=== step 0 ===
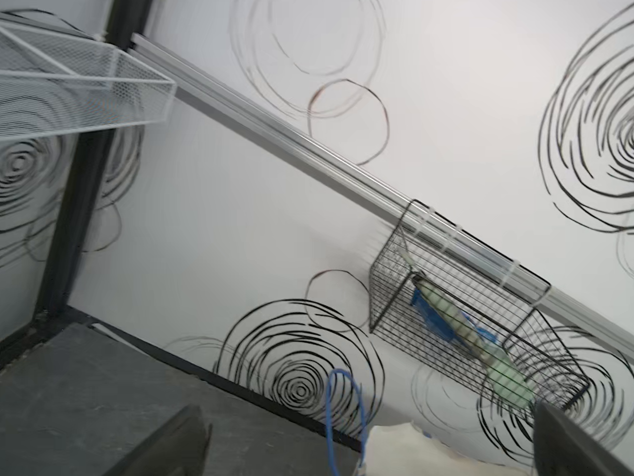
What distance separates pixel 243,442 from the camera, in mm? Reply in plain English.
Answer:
Roughly 554 mm from the viewpoint.
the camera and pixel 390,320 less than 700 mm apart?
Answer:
yes
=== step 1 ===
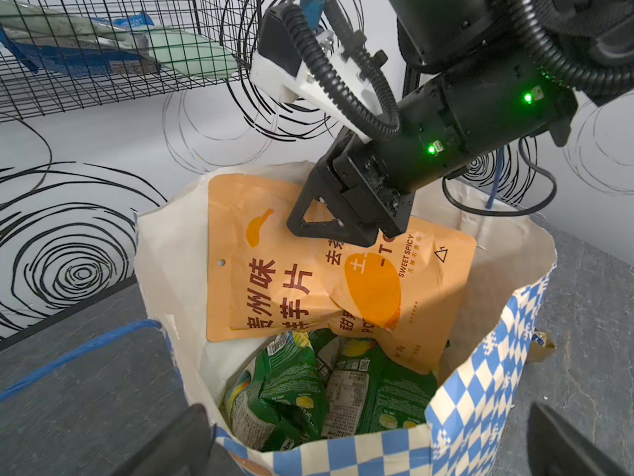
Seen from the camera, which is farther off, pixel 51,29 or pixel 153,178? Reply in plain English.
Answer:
It would be pixel 153,178.
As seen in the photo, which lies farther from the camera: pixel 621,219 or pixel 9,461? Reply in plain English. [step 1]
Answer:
The farther one is pixel 621,219.
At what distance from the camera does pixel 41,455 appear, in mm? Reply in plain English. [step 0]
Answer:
The camera is 449 mm from pixel 41,455.
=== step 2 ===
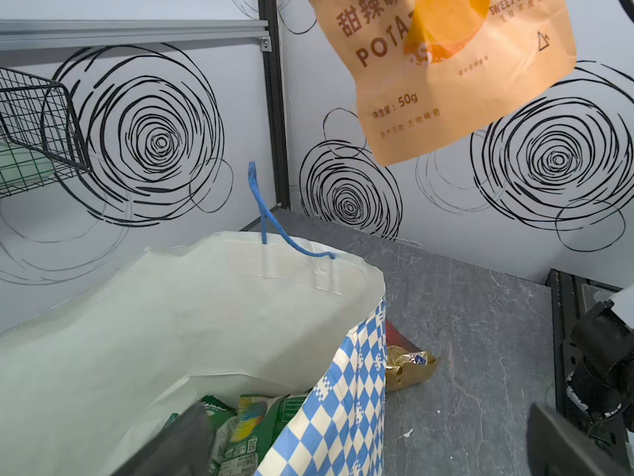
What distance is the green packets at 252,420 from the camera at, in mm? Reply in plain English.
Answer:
409 mm, roughly.
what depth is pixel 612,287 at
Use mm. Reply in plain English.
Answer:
627 mm from the camera.
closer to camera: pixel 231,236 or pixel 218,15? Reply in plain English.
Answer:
Going with pixel 231,236.
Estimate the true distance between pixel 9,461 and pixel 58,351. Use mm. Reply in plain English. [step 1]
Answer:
That's roughly 121 mm.
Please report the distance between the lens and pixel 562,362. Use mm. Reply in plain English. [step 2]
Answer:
The depth is 498 mm.
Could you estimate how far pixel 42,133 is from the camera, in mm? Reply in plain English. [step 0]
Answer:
Pixel 42,133 sits about 292 mm away.
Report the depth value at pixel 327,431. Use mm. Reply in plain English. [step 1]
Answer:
327 mm.
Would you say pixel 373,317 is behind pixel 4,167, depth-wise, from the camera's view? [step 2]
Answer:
no
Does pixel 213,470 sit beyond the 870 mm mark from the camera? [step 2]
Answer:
no
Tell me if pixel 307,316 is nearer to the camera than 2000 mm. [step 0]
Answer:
yes
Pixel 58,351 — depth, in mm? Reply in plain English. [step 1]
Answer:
Maybe 505 mm.
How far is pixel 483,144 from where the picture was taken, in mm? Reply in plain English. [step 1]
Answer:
Maybe 189 mm.
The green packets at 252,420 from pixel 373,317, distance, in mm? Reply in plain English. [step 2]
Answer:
It's about 230 mm.
